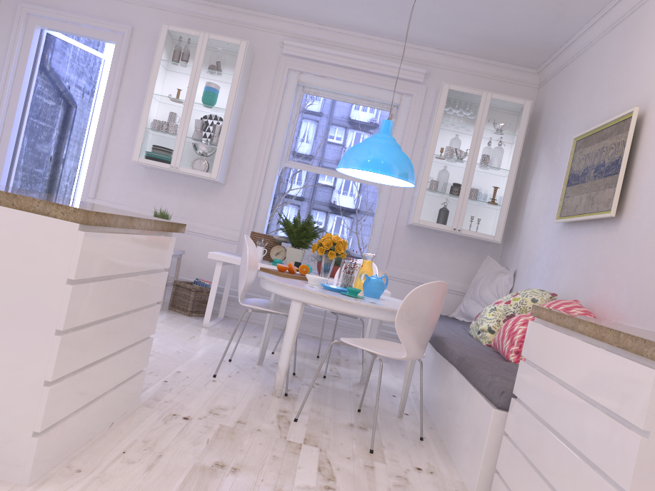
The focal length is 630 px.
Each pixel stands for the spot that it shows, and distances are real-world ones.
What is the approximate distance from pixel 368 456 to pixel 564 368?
113cm

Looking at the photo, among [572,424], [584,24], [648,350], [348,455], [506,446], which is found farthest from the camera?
[584,24]

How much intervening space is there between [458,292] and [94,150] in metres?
3.83

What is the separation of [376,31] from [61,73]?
11.2 ft

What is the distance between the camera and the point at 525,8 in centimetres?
473

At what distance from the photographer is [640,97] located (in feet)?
12.1

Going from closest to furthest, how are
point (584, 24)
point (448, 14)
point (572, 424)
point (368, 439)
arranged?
1. point (572, 424)
2. point (368, 439)
3. point (584, 24)
4. point (448, 14)

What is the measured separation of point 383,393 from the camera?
14.0ft

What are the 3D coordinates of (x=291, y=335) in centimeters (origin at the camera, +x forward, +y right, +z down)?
(353, -20, 50)

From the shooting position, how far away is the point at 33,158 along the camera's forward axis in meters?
6.64

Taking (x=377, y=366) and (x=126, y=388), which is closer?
(x=126, y=388)

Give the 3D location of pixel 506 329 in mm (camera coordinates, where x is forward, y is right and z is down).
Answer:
(3580, 1006, 471)

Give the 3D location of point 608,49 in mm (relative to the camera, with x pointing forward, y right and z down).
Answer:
(4399, 1943, -1354)

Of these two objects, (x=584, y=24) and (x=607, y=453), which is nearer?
(x=607, y=453)

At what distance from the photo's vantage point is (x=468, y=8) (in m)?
4.95

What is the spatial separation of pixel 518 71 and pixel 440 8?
136 centimetres

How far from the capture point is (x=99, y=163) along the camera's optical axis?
6.15 meters

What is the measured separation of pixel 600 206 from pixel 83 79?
5640 mm

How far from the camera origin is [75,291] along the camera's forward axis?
1899mm

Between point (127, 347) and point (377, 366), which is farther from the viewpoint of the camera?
point (377, 366)

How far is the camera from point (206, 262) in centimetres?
615

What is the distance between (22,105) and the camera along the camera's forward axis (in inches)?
249

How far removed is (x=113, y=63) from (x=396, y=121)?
112 inches
